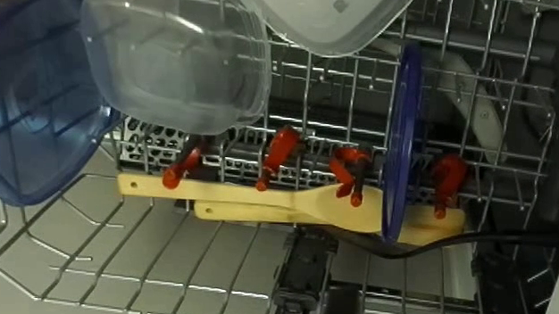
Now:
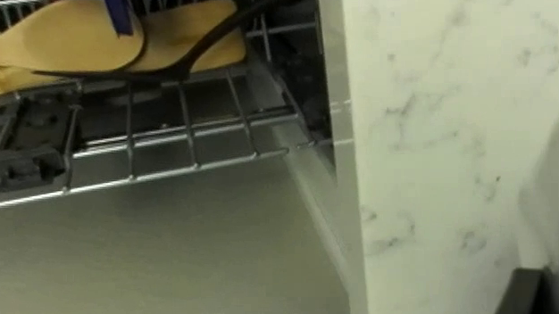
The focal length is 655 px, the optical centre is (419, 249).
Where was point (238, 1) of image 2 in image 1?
[468, 215]
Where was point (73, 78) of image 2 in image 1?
[336, 227]
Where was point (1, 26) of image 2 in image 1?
[306, 182]
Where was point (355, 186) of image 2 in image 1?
out of view
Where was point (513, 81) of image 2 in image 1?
out of view
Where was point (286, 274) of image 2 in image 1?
out of view
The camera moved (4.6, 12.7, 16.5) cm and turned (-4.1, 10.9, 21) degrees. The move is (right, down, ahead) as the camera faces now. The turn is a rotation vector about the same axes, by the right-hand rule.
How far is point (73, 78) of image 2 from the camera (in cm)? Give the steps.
Same point in image 1: (336, 227)
Lens distortion: small
With the camera's turn undone = (336, 227) rotated by (4.1, -10.9, -21) degrees = (196, 235)
Disparity in y = 235 - 78 = 157 px
Pixels from centre = 235 - 249 = -14 px
Depth = (focal length * move down - pixels from centre * move ahead) / disparity = (655 * 12.7 - (-14) * 16.5) / 157 = (8318.5 - (-231)) / 157 = 8549.5 / 157 = 54.5 cm
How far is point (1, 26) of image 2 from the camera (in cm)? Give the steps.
Same point in image 1: (306, 182)
Lens distortion: small
With the camera's turn undone = (306, 182) rotated by (4.1, -10.9, -21) degrees = (146, 202)
Disparity in y = 202 - 26 = 176 px
Pixels from centre = 202 - 249 = -47 px
Depth = (focal length * move down - pixels from centre * move ahead) / disparity = (655 * 12.7 - (-47) * 16.5) / 176 = (8318.5 - (-775.5)) / 176 = 9094 / 176 = 51.7 cm
